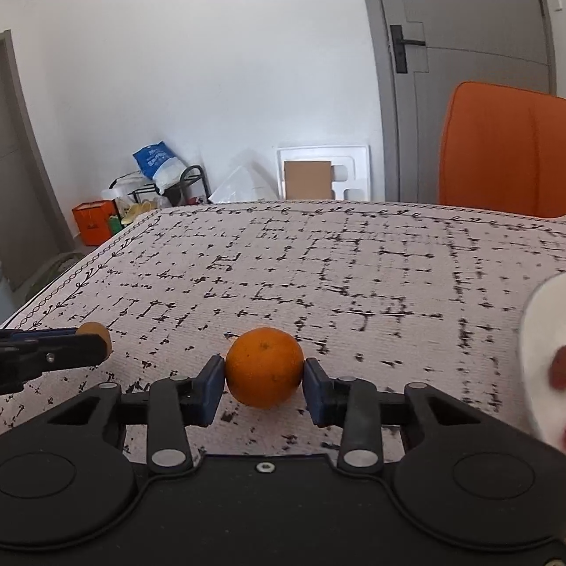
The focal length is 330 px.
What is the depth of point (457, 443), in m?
0.055
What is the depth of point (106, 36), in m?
1.426
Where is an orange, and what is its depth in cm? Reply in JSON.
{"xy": [264, 360], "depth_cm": 12.8}
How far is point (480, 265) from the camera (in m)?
0.231
